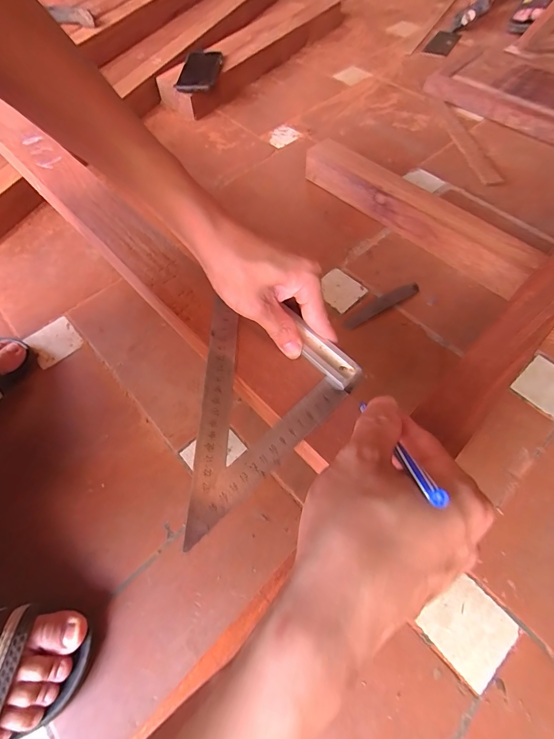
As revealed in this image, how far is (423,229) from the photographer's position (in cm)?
57.4

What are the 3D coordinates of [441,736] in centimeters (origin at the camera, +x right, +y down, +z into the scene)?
(14.5, 32.5, 31.1)

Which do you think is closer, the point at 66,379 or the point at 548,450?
the point at 548,450

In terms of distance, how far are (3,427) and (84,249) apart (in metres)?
0.327

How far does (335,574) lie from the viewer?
5.12 inches

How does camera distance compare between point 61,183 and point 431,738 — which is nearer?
point 431,738

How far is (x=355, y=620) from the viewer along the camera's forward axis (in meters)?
0.124

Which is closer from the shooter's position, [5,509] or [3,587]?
[3,587]

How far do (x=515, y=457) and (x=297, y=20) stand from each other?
116.6 cm

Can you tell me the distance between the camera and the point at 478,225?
1.796ft

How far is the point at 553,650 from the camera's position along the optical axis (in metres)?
0.340

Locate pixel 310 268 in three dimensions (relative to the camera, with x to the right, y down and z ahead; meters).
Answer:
(0.026, -0.079, 0.274)

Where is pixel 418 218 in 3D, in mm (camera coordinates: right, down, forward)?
(230, -245, 571)

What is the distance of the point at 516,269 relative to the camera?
0.499 meters

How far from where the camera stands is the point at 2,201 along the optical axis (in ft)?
1.905

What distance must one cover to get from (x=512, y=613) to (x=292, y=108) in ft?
3.273

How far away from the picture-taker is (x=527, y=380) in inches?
18.80

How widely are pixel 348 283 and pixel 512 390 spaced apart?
10.90 inches

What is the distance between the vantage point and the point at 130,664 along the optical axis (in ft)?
1.106

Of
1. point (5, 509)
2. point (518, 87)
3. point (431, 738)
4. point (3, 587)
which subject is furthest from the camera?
point (518, 87)

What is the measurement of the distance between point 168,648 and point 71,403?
1.033 feet

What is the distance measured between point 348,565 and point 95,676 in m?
0.363

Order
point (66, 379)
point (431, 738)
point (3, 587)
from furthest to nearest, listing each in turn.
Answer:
point (66, 379), point (3, 587), point (431, 738)
